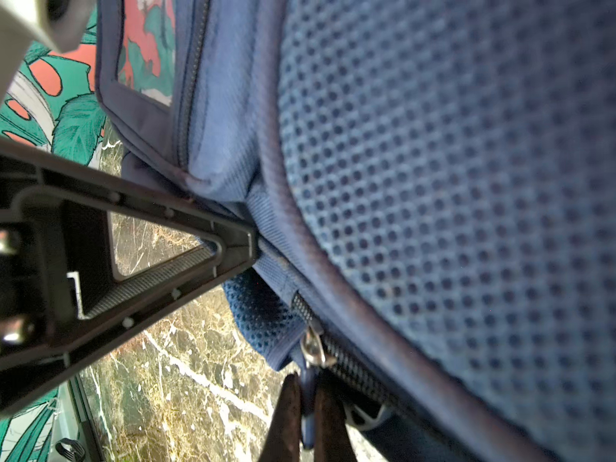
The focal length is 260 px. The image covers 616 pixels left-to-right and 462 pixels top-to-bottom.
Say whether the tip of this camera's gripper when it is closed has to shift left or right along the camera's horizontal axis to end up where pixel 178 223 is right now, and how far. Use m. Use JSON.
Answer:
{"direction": "left", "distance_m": 0.040}

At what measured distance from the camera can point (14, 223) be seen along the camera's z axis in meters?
0.064

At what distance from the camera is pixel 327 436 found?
0.208 ft

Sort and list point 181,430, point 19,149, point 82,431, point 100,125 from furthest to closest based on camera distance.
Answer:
point 100,125
point 82,431
point 181,430
point 19,149

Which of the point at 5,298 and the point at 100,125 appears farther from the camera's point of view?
the point at 100,125

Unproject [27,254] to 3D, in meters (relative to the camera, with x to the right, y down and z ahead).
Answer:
(-0.074, 0.006, 0.067)

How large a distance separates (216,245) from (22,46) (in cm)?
9.4

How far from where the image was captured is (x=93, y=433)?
35.5cm

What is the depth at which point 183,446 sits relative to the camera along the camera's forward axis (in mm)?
211

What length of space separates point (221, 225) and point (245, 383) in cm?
12.3

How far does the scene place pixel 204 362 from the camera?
0.663ft

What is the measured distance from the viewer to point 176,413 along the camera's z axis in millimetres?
222

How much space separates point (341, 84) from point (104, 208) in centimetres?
7.2

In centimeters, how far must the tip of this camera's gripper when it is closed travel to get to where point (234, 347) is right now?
10.3

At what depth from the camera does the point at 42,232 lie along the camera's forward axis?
6.9 centimetres

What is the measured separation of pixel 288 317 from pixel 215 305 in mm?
116

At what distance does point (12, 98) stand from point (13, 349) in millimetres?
558

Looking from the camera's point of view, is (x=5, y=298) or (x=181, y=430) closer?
(x=5, y=298)

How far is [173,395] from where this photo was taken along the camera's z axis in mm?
228

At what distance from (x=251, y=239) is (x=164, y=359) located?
0.713 feet

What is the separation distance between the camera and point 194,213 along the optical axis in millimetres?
88

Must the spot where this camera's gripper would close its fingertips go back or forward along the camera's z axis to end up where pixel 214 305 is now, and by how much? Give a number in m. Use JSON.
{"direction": "forward", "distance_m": 0.107}

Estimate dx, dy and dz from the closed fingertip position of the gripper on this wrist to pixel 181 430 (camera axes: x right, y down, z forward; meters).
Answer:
(-0.105, 0.106, 0.121)

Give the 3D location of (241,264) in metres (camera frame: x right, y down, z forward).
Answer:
(-0.026, 0.012, 0.100)

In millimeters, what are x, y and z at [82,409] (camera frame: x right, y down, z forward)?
(-361, 268, 399)

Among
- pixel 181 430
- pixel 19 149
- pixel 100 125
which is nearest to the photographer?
pixel 19 149
